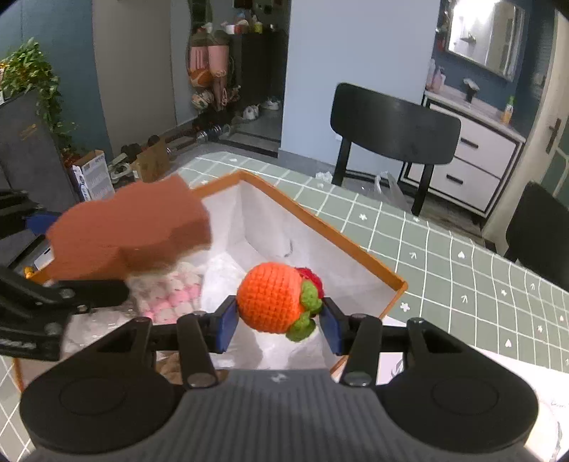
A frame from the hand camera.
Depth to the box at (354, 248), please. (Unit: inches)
8.7 in
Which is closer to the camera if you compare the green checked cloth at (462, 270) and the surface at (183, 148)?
the green checked cloth at (462, 270)
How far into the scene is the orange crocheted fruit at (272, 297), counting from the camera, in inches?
4.7 in
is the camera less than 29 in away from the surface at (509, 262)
yep
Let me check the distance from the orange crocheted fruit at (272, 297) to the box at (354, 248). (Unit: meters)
0.122 m
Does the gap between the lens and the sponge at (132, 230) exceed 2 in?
yep
